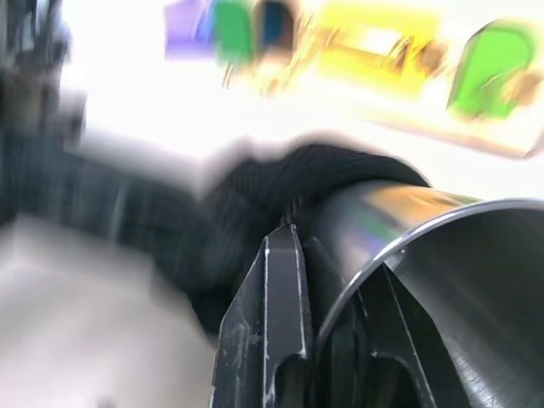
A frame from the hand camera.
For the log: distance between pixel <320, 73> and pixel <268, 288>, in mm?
305 mm
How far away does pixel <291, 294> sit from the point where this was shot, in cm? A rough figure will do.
7 cm
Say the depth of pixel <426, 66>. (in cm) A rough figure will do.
29 cm
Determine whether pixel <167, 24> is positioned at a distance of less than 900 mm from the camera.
yes
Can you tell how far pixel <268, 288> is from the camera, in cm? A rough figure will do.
7 cm
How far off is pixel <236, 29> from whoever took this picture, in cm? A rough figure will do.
34 cm
